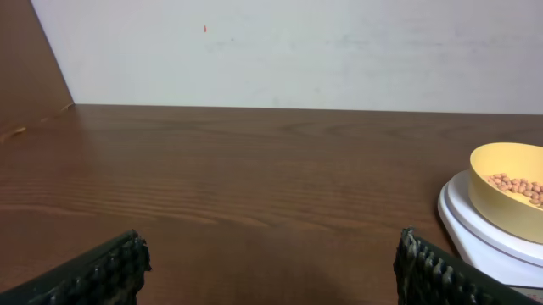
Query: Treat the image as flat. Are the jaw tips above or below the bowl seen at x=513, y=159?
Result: Below.
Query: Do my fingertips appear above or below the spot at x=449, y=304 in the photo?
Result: Above.
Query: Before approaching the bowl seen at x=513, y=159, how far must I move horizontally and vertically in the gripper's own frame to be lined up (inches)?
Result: 10.6 inches to the right / 2.8 inches down.
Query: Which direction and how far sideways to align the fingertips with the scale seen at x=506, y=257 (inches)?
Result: 8.4 inches to the right.
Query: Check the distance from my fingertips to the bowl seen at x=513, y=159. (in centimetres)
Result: 34.5 centimetres.
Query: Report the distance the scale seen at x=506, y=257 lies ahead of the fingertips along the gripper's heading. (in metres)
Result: 0.113 metres.
